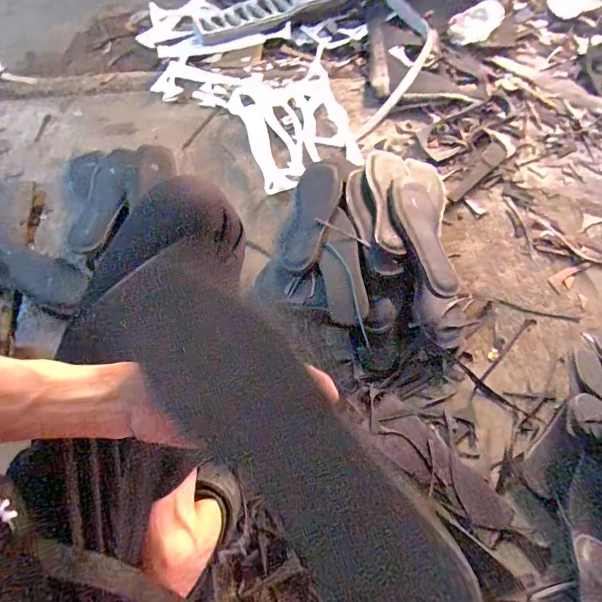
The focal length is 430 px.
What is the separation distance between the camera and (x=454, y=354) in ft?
2.379

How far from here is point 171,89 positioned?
98.4 cm

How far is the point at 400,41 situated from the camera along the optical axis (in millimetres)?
1097

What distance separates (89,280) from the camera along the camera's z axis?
2.543 ft

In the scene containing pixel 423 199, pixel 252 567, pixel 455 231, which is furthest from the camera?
pixel 455 231

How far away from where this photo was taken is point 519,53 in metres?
1.115

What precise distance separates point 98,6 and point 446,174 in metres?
1.148

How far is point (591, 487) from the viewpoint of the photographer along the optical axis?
610mm

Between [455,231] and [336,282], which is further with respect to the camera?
[455,231]

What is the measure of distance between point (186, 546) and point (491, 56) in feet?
4.117

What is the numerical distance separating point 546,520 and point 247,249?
655 millimetres

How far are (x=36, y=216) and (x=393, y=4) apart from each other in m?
1.037

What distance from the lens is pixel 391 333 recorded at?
71.6 cm

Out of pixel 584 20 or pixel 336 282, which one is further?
pixel 584 20

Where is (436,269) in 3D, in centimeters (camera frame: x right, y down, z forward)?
(22.4, -5.2, 70.2)

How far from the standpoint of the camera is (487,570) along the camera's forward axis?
593mm

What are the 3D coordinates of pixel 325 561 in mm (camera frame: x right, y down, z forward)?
(35, 366, 598)

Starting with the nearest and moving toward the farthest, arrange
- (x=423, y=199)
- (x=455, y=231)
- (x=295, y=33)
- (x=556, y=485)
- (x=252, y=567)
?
(x=252, y=567) < (x=556, y=485) < (x=423, y=199) < (x=455, y=231) < (x=295, y=33)

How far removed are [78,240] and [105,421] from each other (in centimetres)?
56.6

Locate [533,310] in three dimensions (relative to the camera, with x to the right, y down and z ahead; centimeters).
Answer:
(42.3, 1.8, 77.5)

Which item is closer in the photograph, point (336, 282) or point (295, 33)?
point (336, 282)

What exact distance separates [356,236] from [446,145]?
1.299ft

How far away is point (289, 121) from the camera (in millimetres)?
960
